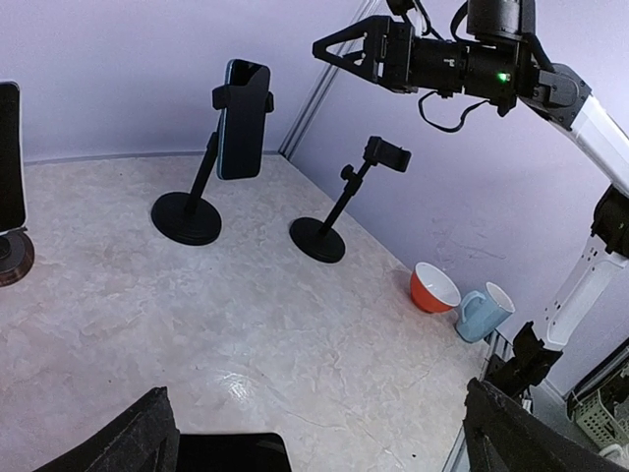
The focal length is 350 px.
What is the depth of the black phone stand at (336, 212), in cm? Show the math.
True size ~ 23.4 cm
Edge pixels: (307, 254), (388, 142)
Size in pixels = sqrt((388 - 307)**2 + (254 - 142)**2) = 138 px
Depth = focal length * true size / size in pixels = 350 * 23.4 / 138 = 59.3 cm
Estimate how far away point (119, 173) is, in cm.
51.1
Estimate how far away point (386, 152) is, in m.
0.526
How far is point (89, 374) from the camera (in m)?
0.263
